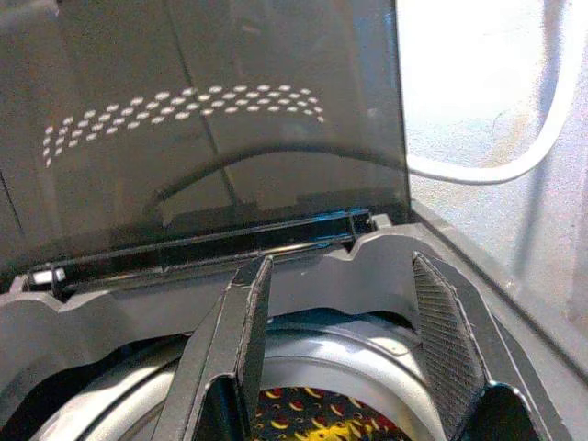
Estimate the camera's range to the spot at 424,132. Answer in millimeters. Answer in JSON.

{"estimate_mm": 494}

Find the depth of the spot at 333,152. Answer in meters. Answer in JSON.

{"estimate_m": 0.346}

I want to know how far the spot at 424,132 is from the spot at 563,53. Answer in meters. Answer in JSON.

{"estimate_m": 0.182}

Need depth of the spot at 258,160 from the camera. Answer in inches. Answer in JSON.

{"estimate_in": 13.6}

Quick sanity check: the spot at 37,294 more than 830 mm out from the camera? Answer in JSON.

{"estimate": false}

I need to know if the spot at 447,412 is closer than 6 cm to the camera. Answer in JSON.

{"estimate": false}

